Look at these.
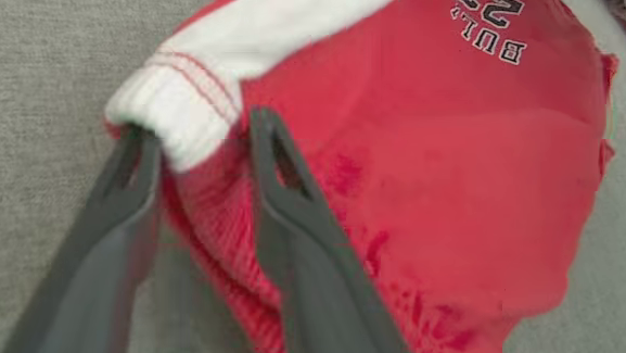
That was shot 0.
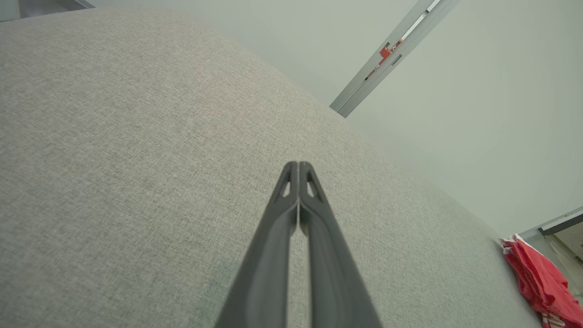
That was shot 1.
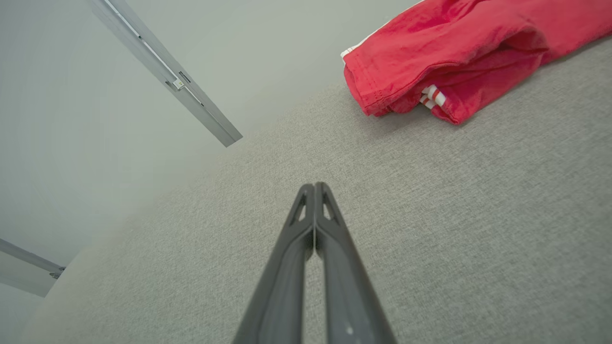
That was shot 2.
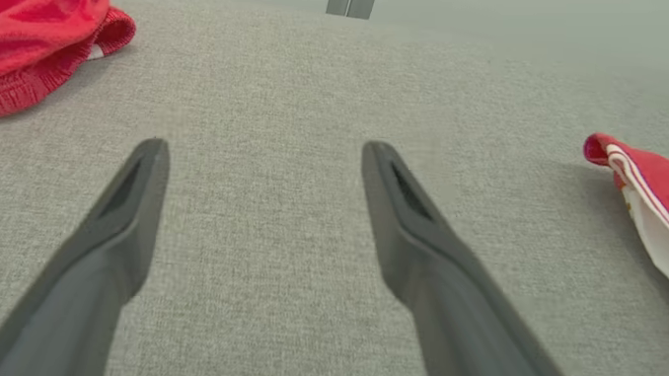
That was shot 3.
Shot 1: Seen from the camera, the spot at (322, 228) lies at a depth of 7.0 centimeters.
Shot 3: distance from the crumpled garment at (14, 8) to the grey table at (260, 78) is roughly 15.6 centimeters
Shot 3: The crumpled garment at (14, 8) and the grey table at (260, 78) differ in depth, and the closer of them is the crumpled garment.
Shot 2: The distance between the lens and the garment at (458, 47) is 17.5 centimeters.
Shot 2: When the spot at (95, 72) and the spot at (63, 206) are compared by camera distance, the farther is the spot at (63, 206).
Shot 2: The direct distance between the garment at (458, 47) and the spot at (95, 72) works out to 82.4 centimeters.
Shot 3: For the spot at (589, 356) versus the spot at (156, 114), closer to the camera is the spot at (589, 356).
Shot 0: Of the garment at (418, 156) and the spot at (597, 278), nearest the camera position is the garment at (418, 156).
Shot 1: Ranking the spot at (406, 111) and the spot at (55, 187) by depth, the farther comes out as the spot at (406, 111).
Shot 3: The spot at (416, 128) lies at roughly 31.4 centimeters from the camera.
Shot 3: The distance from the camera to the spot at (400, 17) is 77.6 centimeters.
